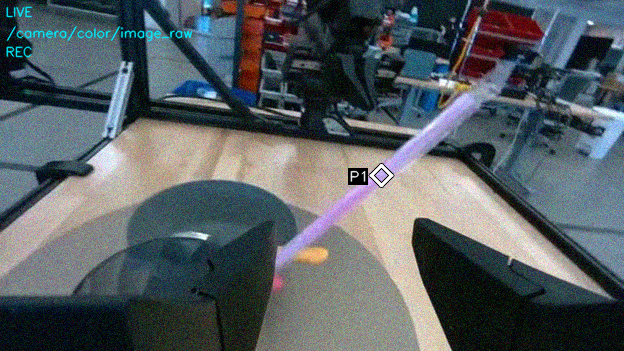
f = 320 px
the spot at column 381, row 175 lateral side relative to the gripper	right
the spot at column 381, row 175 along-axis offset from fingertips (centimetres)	4
